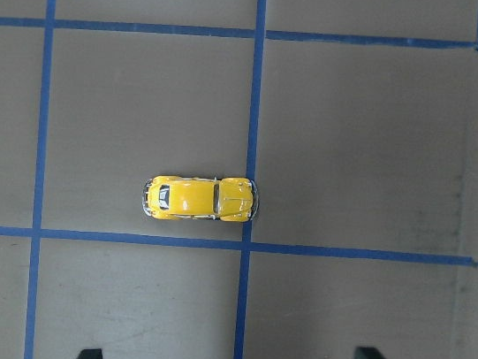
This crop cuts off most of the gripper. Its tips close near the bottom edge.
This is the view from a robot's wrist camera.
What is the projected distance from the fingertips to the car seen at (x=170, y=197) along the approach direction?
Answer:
10.8 in forward.
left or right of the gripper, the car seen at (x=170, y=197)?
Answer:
I'm going with left.
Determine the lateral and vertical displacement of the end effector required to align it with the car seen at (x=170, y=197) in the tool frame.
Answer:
Go 1.7 in left and 1.6 in up.
